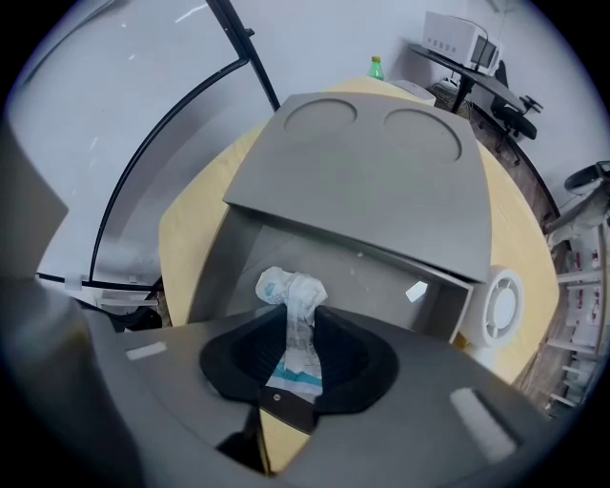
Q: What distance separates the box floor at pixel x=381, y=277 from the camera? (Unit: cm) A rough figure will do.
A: 12 cm
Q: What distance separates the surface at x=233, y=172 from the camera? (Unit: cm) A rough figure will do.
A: 22 cm
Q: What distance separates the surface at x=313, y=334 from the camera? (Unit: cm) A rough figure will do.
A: 10 cm
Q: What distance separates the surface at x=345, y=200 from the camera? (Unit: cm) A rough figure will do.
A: 10 cm
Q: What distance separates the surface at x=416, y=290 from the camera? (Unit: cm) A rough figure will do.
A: 11 cm
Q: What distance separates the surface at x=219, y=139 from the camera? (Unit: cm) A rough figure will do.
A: 56 cm
